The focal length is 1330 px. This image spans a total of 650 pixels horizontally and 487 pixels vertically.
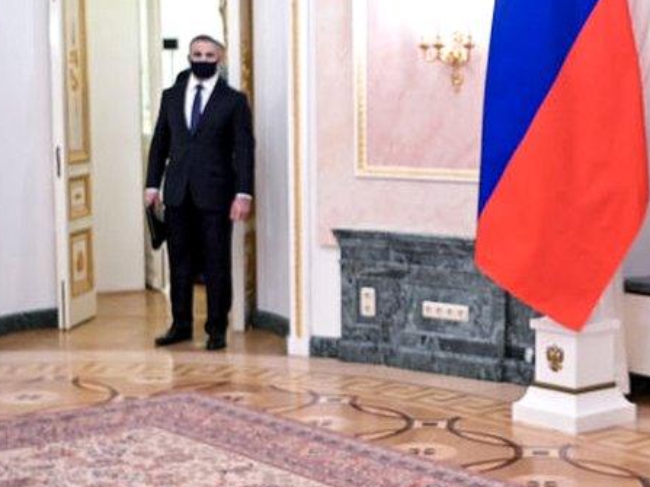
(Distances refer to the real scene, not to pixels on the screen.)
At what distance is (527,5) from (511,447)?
5.53 ft

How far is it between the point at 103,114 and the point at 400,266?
3348 millimetres

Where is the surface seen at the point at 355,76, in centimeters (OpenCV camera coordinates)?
(15, -83, 660)

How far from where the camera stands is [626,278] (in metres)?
5.78

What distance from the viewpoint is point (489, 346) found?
6.27m

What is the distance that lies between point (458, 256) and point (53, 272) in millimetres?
2731

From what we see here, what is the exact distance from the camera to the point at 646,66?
5.17m

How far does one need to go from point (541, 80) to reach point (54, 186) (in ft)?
11.8

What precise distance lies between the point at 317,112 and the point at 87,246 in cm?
200

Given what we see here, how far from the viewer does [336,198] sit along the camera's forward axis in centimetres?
674

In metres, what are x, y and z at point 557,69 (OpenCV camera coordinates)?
(0.88, -0.66, 5.02)

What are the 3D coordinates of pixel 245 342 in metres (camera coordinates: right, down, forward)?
(-0.44, 0.54, 7.31)

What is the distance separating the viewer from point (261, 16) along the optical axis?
24.6 ft

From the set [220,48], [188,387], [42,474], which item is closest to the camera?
[42,474]

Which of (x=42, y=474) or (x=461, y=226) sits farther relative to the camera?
(x=461, y=226)

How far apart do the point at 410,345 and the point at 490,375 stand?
0.48 meters

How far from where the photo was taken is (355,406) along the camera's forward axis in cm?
574

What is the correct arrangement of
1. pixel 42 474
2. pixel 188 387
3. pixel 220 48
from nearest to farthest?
pixel 42 474 → pixel 188 387 → pixel 220 48

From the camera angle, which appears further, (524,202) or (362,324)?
(362,324)

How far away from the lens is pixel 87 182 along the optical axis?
8.06 m

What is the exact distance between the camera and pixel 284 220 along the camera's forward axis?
756cm

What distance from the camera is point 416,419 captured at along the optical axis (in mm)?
5486

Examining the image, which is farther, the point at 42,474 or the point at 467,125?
the point at 467,125
